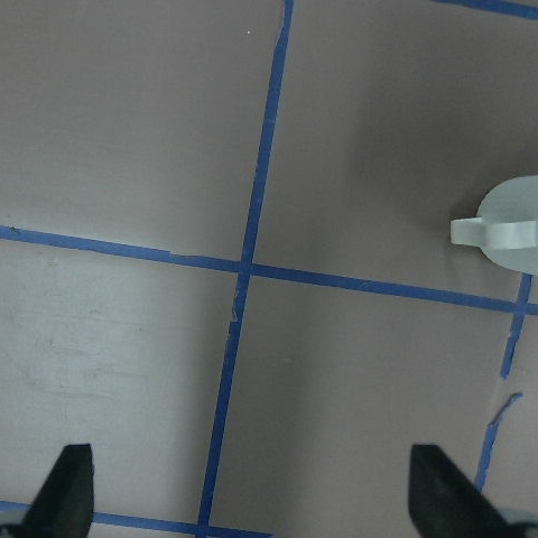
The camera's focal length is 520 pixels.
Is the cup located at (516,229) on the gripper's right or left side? right
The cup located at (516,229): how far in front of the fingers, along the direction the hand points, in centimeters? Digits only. 19.9
